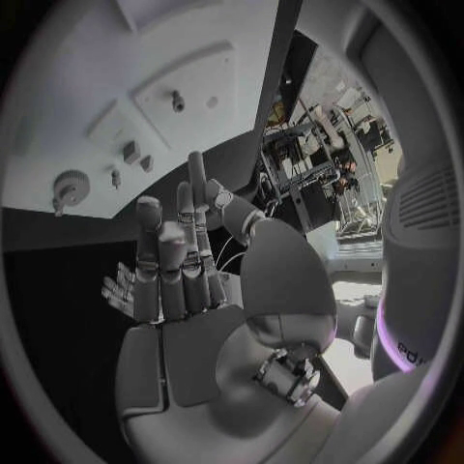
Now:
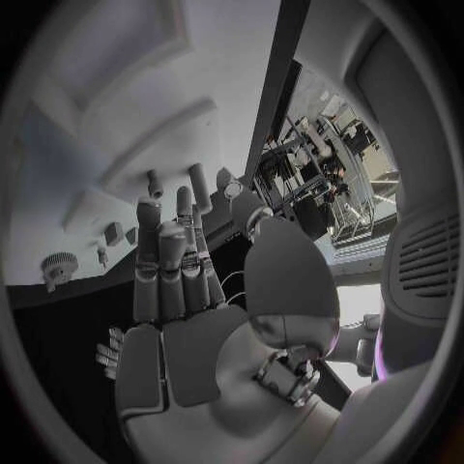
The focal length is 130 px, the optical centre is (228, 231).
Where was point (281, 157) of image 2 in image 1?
[292, 139]
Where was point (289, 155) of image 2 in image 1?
[300, 138]
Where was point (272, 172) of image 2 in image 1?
[281, 153]
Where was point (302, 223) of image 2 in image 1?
[307, 207]
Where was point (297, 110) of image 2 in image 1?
[311, 96]
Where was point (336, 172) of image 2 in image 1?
[348, 166]
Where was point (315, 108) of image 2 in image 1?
[330, 98]
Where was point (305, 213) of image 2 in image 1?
[312, 195]
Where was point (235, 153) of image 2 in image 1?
[246, 99]
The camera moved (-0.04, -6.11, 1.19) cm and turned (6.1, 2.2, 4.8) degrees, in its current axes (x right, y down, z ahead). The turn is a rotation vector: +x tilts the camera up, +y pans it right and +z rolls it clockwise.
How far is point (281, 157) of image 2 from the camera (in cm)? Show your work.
Match in image 1: (292, 139)
Lens distortion: too large to triangulate
Depth by eye ≈ 101.2 cm
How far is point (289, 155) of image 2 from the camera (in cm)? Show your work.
Match in image 1: (300, 138)
Lens distortion: too large to triangulate
Depth by eye ≈ 103.6 cm
